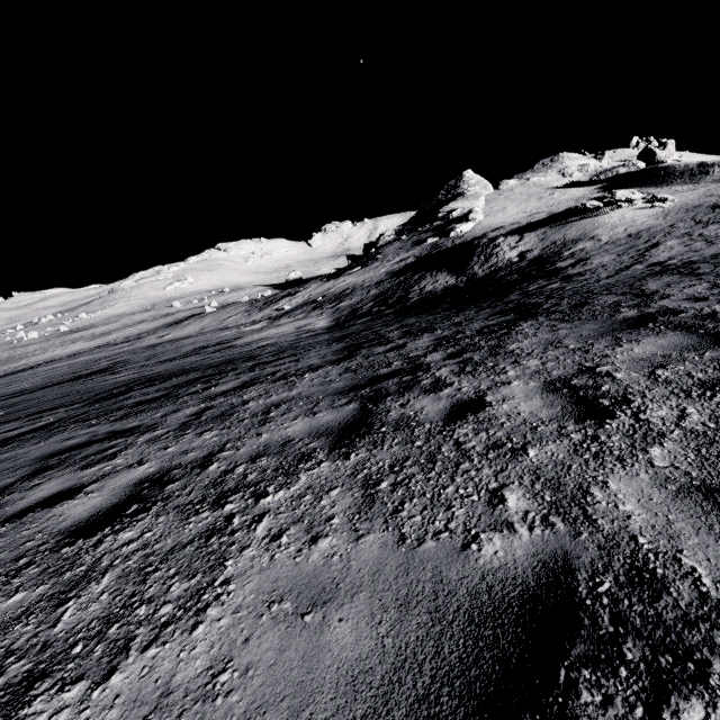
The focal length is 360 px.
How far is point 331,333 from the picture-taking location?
16328mm

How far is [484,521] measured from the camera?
204 cm

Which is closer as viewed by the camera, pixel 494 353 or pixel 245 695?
pixel 245 695

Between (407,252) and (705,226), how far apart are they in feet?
120

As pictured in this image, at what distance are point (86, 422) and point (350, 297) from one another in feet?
90.6

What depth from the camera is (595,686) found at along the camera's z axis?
3.95 ft

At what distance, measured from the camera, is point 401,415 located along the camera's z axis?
149 inches

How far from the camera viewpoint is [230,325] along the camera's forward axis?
4009 cm

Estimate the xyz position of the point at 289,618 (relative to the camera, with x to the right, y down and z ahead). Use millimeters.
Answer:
(-332, 1219, 1699)

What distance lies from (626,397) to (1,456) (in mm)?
8145

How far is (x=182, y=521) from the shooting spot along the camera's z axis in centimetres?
267

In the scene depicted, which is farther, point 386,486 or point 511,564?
point 386,486

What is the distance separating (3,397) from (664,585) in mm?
23853

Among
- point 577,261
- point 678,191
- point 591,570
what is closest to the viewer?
point 591,570

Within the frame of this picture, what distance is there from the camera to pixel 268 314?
40.8 metres

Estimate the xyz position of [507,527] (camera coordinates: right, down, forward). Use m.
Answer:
(0.81, 0.91, 1.96)

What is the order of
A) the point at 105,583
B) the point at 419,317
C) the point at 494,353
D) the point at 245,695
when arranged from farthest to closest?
the point at 419,317, the point at 494,353, the point at 105,583, the point at 245,695

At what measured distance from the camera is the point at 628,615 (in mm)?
1400

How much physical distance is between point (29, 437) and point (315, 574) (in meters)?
7.21

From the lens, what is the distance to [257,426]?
14.3ft

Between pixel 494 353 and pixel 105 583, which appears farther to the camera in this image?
pixel 494 353

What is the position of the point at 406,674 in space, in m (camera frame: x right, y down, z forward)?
(0.18, 1.19, 1.36)

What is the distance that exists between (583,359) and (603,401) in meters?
1.28
